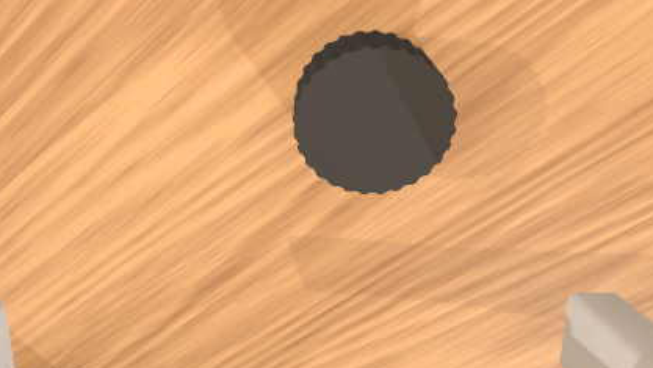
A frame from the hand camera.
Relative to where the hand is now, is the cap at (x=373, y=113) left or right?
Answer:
right
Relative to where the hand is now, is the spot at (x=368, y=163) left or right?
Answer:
right
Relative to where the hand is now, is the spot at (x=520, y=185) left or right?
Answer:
right
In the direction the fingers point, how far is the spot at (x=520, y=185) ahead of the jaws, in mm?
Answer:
27 mm
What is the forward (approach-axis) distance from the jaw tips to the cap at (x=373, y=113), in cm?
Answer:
1.3 cm
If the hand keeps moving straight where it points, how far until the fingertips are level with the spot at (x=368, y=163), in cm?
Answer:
1.5 cm
